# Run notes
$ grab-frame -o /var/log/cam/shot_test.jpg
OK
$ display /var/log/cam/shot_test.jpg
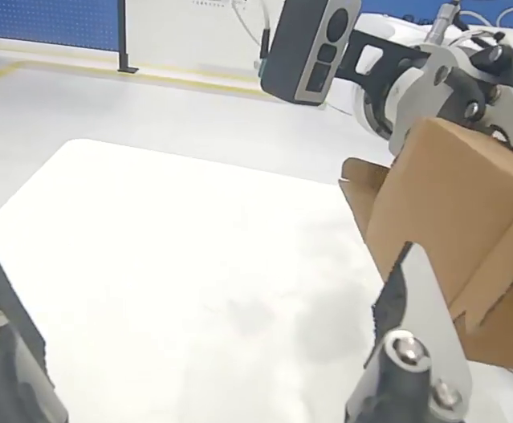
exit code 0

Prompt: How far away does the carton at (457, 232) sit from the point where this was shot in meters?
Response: 0.162 m

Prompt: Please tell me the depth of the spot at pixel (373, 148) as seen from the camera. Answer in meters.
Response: 2.525 m

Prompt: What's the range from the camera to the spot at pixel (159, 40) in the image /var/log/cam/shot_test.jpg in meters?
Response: 2.945 m

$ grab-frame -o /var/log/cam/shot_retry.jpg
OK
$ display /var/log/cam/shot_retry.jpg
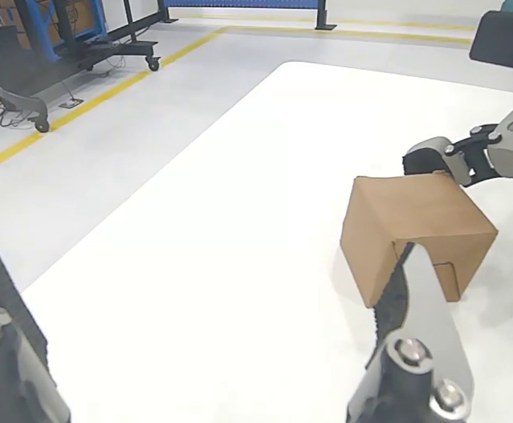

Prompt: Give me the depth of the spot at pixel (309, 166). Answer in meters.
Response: 0.512 m

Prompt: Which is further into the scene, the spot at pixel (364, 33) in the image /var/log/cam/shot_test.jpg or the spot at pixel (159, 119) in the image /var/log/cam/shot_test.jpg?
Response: the spot at pixel (159, 119) in the image /var/log/cam/shot_test.jpg

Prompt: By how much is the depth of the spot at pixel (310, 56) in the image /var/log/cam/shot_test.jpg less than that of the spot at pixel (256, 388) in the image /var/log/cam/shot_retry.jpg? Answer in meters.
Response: 0.051 m

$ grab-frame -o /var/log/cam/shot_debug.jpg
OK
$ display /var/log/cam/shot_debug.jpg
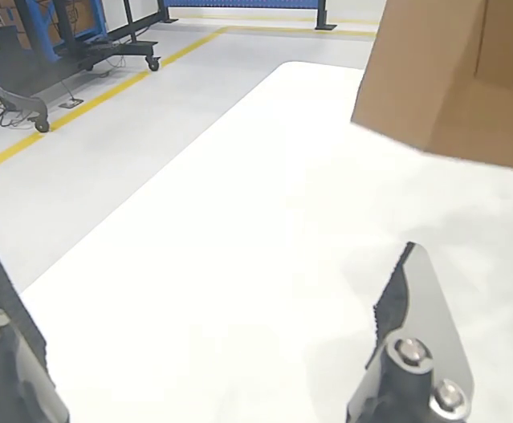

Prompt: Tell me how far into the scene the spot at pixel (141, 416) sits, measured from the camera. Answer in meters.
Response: 0.254 m

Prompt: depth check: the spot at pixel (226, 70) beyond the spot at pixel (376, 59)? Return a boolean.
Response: true

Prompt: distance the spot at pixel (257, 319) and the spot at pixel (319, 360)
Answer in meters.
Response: 0.059 m

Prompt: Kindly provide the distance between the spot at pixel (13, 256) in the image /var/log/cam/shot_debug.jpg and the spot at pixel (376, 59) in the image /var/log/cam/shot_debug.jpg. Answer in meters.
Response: 1.334 m

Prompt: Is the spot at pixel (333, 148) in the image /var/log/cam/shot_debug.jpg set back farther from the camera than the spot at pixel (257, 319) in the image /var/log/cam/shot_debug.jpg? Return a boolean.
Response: true

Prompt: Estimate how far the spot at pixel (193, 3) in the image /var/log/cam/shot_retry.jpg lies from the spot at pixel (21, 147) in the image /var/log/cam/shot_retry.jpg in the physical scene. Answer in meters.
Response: 2.408 m

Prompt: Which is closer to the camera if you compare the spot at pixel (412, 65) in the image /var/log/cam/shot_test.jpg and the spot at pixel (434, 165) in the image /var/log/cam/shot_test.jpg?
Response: the spot at pixel (434, 165) in the image /var/log/cam/shot_test.jpg

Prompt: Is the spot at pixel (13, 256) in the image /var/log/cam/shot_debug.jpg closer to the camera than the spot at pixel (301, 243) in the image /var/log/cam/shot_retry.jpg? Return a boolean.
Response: false

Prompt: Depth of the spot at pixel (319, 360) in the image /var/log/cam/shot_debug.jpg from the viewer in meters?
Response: 0.298 m

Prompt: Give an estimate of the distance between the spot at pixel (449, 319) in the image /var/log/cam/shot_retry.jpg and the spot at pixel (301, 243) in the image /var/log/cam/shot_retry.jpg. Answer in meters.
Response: 0.304 m

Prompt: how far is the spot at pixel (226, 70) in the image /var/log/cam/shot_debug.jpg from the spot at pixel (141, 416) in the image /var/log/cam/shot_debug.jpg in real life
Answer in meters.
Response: 2.548 m

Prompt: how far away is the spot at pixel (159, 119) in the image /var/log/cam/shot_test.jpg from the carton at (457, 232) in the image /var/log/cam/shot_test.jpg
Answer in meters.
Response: 2.390 m

